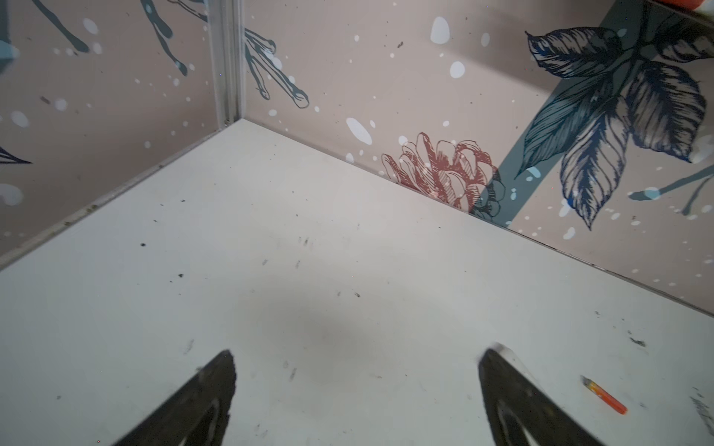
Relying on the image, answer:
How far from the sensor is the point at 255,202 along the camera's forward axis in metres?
0.374

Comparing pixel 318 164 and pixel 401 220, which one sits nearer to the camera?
pixel 401 220

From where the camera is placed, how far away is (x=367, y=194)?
0.458m

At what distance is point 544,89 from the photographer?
40.3 centimetres

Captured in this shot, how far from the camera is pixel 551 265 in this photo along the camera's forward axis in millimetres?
467

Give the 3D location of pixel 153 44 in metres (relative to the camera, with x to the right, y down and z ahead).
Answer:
(-0.287, -0.230, 0.356)

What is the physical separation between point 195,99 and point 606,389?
0.757 meters

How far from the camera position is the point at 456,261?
40.6 cm

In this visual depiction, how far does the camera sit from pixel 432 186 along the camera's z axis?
53.9cm

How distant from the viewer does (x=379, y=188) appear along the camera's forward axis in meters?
0.479

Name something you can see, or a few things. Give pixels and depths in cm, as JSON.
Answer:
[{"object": "orange-red battery", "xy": [604, 396], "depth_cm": 31.4}]

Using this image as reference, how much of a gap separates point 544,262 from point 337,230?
39.6 cm

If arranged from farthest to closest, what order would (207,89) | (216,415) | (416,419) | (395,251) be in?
(207,89)
(395,251)
(416,419)
(216,415)

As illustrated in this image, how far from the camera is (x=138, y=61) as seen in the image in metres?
0.346

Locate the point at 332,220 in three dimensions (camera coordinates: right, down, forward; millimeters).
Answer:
(-36, 4, 392)

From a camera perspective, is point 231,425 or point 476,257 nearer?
point 231,425

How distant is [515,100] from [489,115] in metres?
0.042

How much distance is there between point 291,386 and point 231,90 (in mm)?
501
